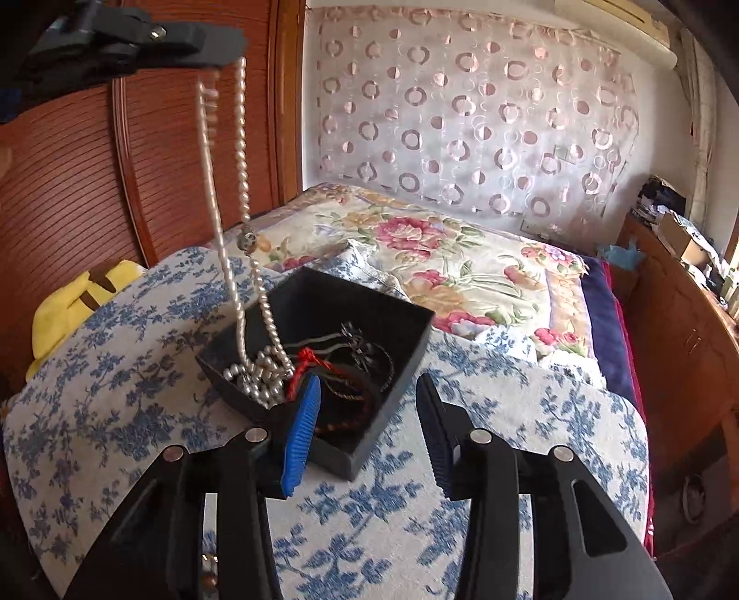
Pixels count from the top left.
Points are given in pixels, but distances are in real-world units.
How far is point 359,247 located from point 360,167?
Roughly 1.31 metres.
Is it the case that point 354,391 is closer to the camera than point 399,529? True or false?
False.
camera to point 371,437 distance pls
Roughly 0.16 metres.
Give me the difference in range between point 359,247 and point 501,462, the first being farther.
Roughly 0.87 metres.
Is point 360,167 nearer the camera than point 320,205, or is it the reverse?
Point 320,205.
